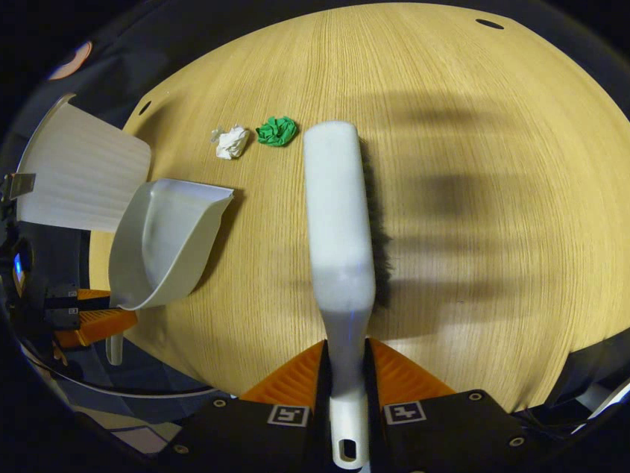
1. What depth would a depth sensor at the camera report for point (504, 151) (millimetres)? A rough figure will do.
161 millimeters
2. From where this photo was taken, how far away is point (238, 380) (millimetres)? A rough figure will do.
216 millimeters
3. depth of point (183, 158)
(in millimetres) A rough figure will do.
290 millimeters
4. Give the range difference of point (461, 95) relative to point (273, 437). (in millimetres) A rough figure will do.
125 millimeters
5. So how much further back is point (230, 111) than point (525, 309), then (millimetres)? A rough figure will do.
134 millimeters
6. Estimate the real-world distance between point (230, 111) and point (461, 95). (in millimetres) A rough figure will do.
273 millimeters
